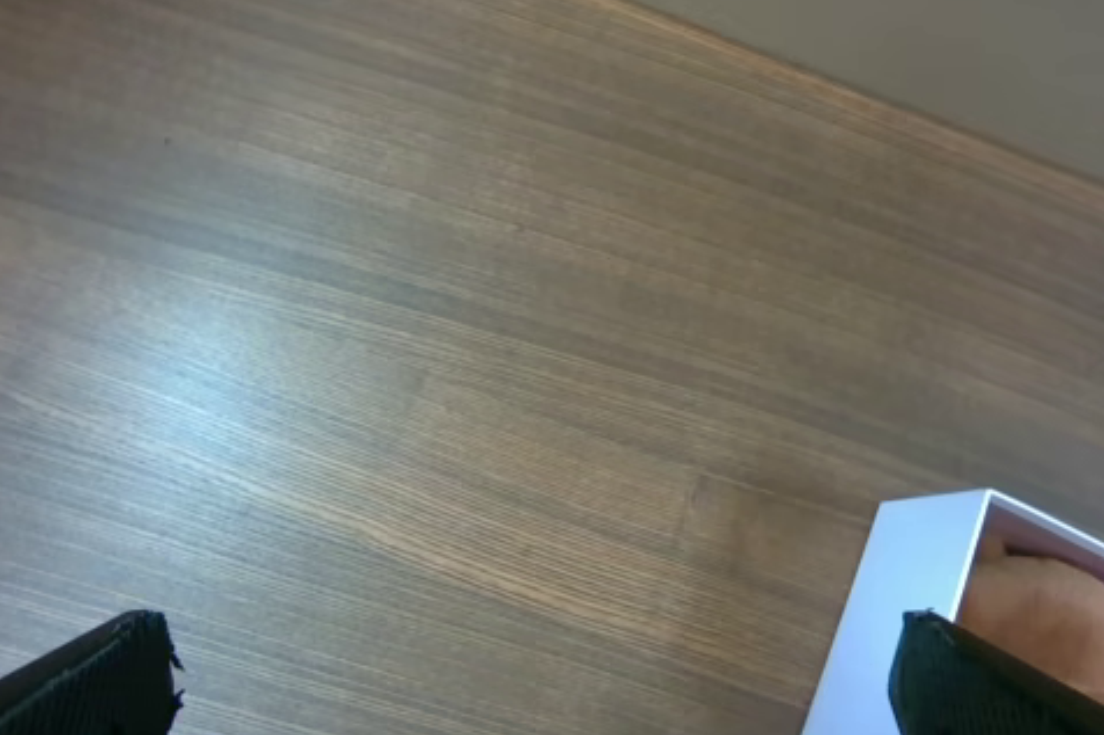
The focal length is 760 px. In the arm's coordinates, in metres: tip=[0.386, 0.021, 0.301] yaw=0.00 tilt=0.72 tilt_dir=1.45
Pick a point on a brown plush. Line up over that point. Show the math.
Brown plush: at (1037, 608)
Going straight down, the gripper lands at: (471, 593)
Error right in the picture ≈ 0.262 m
Error up in the picture ≈ -0.005 m
Picture right, in the arm's axes = (cos(yaw), sin(yaw)) = (cos(0.00), sin(0.00)) = (1.000, 0.000)
Picture up, in the arm's axes = (-sin(yaw), cos(yaw)) = (0.000, 1.000)
Move = error right · picture right + error up · picture up = 0.262 · (1.000, 0.000) + (-0.005) · (0.000, 1.000) = (0.262, -0.005) m
Goal = tip + move = (0.386, 0.021) + (0.262, -0.005) = (0.648, 0.016) m
Distance to move = √(0.262² + (-0.005)²) = 0.262 m
Already lined up (within 0.02 m)? 0.262 ≥ 0.02, so no
